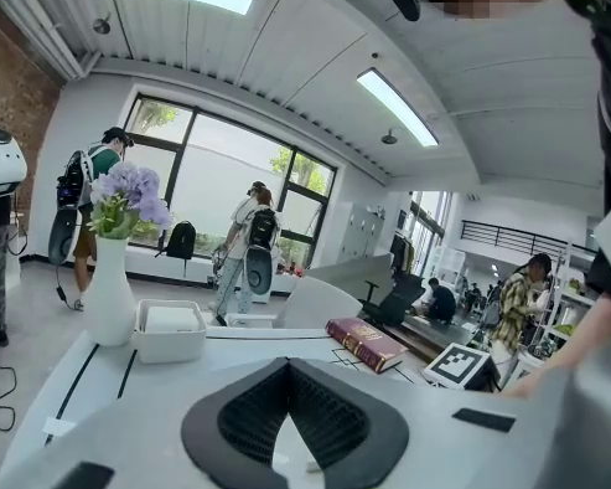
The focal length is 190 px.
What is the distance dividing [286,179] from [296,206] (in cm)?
51.6

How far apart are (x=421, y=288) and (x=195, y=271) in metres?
3.202

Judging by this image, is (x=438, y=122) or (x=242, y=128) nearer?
(x=438, y=122)

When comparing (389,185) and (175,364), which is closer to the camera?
(175,364)

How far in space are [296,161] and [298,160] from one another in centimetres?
3.7

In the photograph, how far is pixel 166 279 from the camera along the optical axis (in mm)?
2153

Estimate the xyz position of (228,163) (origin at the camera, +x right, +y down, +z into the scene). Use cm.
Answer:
(-116.5, -129.3, 269.8)

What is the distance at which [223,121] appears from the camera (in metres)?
2.513

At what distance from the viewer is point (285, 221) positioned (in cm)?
332.7

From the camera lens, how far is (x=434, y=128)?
2.057 metres

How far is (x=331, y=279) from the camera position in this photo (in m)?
2.778

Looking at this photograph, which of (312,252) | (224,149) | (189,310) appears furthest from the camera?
(312,252)

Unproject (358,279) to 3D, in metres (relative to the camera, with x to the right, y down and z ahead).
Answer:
(0.889, 0.573, 3.033)

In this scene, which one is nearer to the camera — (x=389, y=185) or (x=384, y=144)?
(x=384, y=144)

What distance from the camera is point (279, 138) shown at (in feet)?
9.730

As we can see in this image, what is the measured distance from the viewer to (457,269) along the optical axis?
533.6 centimetres

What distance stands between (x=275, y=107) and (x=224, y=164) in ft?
3.763

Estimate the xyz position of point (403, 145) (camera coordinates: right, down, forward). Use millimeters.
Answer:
(1563, -1586, 2727)

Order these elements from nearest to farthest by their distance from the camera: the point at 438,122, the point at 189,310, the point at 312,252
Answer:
the point at 189,310 → the point at 438,122 → the point at 312,252

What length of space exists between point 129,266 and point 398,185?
4.886 meters

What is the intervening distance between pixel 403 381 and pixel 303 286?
0.776 metres

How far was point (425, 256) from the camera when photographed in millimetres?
5829

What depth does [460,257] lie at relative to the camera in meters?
5.337
